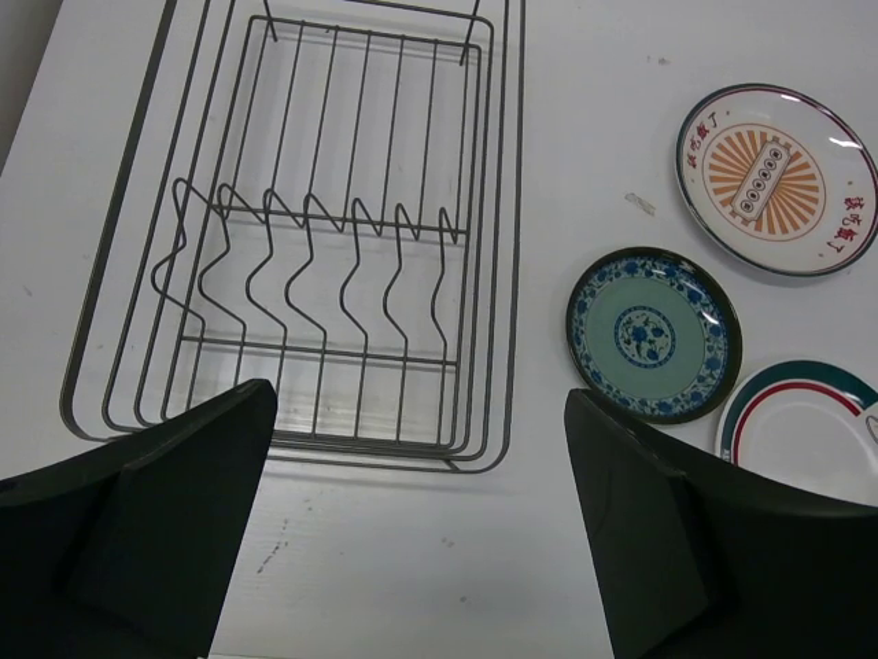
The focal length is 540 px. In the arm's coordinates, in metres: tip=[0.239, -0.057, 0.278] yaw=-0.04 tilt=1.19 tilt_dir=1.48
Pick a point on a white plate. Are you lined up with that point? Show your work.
White plate: pixel (800, 424)
Where the gripper would land if lowered straight down: (386, 463)
Gap right in the image ≈ 0.340 m
Gap up in the image ≈ 0.036 m
Image right, in the arm's axes = (cos(yaw), sin(yaw)) = (cos(-0.04), sin(-0.04)) = (0.999, -0.040)
Image up, in the arm's axes = (-sin(yaw), cos(yaw)) = (0.040, 0.999)
Move = gap right · image right + gap up · image up = 0.340 · (0.999, -0.040) + 0.036 · (0.040, 0.999) = (0.341, 0.022) m
New position = tip + move = (0.239, -0.057) + (0.341, 0.022) = (0.580, -0.035) m
Distance to move = √(0.341² + 0.022²) = 0.342 m
Lined up (within 0.02 m)? 0.342 ≥ 0.02, so no
